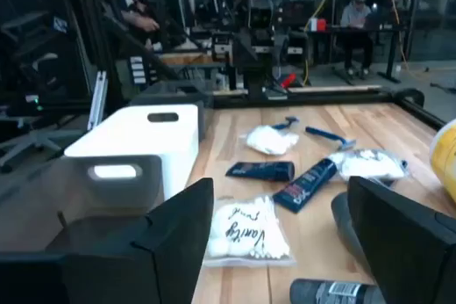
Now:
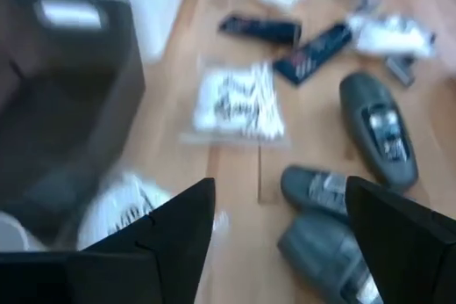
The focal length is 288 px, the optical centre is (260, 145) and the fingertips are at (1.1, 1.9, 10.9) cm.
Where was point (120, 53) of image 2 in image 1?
[150, 196]
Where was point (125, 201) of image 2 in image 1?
out of view
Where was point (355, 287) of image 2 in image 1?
out of view
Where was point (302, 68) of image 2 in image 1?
[298, 196]
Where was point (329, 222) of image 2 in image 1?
out of view
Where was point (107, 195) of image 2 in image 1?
out of view
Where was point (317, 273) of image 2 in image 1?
out of view
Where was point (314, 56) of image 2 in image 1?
[307, 186]
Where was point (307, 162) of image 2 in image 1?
[312, 277]
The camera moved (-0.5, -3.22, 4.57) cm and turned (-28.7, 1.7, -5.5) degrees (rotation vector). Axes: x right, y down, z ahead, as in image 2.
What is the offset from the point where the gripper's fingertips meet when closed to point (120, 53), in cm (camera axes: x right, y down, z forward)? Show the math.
Same point in image 1: (150, 196)
Lens distortion: small, but the point shifts too little to triangulate reliably
Estimated depth ≈ 28.7 cm
Right of the camera ≈ -14.1 cm
Down from the camera ≈ -9.3 cm
Offset = (right, down, depth) - fingertips = (-14.1, -9.3, 28.7) - (1.1, 1.9, 10.9) = (-15.2, -11.2, 17.8) cm
Is that point where the fingertips would close? no
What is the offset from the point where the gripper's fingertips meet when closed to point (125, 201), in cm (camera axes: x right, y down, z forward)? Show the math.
Same point in image 1: out of view, so can't triangulate
Estimated depth ≈ 18.1 cm
Right of the camera = (x - centre x) × depth / focal length = (125 - 260) × 18.1 / 288 = -8.5 cm
Down from the camera = (y - centre y) × depth / focal length = (201 - 145) × 18.1 / 288 = 3.5 cm
Offset = (right, down, depth) - fingertips = (-8.5, 3.5, 18.1) - (1.1, 1.9, 10.9) = (-9.6, 1.6, 7.2) cm
Is that point where the fingertips would close? no
